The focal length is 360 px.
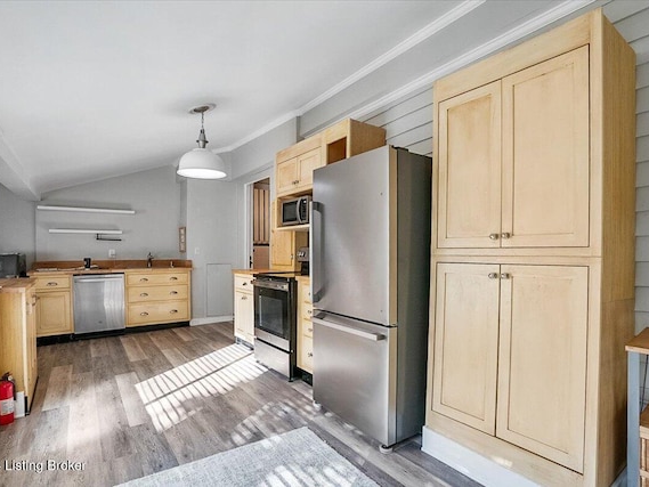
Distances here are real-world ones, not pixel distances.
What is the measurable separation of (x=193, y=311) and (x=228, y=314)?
0.62m

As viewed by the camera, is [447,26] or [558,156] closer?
[558,156]

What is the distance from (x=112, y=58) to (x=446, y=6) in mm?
2131

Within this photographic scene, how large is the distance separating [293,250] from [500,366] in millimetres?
2579

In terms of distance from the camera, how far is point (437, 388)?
2097 millimetres

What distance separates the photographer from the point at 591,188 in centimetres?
150

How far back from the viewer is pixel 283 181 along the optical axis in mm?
3723

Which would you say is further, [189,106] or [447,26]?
[189,106]

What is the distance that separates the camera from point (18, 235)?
5.11 metres

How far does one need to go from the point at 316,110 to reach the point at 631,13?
2.68 meters

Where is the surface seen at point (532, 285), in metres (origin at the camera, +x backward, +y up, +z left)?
(-1.69, -0.20, -0.97)

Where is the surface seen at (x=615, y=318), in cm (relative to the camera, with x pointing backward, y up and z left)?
(-158, -33, -127)

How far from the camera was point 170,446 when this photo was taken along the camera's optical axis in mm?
2245

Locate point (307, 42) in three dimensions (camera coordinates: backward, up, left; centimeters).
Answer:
(-259, 144, 12)

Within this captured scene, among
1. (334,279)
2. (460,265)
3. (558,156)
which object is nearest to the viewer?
(558,156)

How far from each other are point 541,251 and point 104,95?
3.00m

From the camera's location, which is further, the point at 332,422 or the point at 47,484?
the point at 332,422

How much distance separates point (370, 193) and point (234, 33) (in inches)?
51.4

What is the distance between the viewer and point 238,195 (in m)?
6.20

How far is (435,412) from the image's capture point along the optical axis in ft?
6.92

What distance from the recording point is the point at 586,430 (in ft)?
4.91

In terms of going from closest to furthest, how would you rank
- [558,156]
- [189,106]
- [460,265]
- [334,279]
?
[558,156], [460,265], [334,279], [189,106]

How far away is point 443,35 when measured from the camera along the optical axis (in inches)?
101
